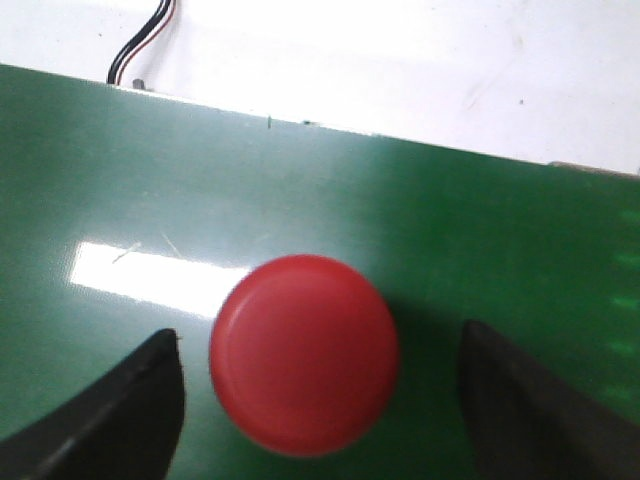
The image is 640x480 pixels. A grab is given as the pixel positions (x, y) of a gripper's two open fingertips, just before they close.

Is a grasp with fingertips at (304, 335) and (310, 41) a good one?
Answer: No

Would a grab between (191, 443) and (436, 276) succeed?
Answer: Yes

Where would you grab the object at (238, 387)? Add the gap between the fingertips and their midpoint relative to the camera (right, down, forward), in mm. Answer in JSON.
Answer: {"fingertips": [[225, 258], [396, 436]], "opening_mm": 64, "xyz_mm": [-2, 30, 130]}

